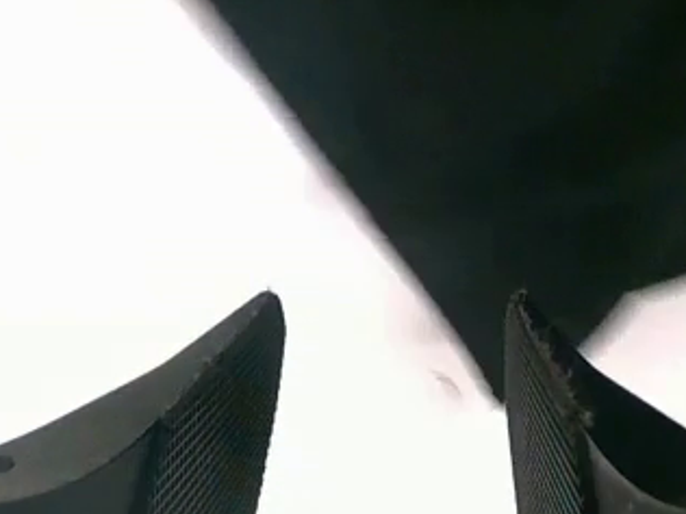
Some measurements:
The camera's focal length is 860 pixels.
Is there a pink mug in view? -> No, there is no pink mug in view.
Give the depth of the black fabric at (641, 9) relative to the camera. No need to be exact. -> Approx. 17 cm.
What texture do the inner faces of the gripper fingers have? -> They are covered in fine, closely spaced ridges.
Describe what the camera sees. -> Two dark gripper fingers reach in from the bottom corners of the view. Beyond them, a blurry black item that looks like fabric covers much of the upper right, against a very bright white surface.
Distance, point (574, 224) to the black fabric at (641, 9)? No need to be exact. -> Approx. 6 cm.
